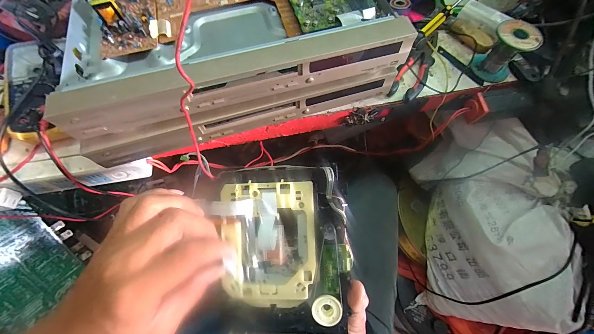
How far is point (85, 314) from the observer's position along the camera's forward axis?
0.593 ft

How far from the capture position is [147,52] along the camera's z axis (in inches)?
13.92

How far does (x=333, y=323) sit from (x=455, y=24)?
50.5cm

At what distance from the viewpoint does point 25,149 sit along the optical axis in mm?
371

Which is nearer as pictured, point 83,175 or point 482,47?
point 83,175

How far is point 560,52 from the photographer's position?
15.27 inches

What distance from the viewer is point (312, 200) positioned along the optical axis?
244 mm

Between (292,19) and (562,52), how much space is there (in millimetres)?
412

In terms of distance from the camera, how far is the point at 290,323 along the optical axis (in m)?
0.260

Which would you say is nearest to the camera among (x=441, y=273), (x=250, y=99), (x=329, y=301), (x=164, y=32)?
(x=329, y=301)

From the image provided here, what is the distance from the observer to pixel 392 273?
1.600 ft

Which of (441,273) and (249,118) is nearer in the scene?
(249,118)

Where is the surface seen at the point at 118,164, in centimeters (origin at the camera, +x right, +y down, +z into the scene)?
(-24.6, -0.3, 35.1)

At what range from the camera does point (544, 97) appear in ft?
1.359

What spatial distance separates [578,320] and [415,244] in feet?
0.912

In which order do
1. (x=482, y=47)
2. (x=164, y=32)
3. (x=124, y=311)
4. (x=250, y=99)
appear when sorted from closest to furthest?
(x=124, y=311) < (x=250, y=99) < (x=164, y=32) < (x=482, y=47)

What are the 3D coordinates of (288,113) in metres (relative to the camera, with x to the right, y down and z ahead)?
(-0.012, -0.076, 0.361)

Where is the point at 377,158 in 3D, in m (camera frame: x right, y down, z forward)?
(0.236, -0.026, 0.749)

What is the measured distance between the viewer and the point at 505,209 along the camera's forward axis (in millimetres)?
475

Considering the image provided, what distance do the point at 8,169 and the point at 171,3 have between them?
321mm

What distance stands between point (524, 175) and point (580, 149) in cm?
20.6

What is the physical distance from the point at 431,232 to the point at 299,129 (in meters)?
0.403

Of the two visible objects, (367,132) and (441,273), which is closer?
(441,273)
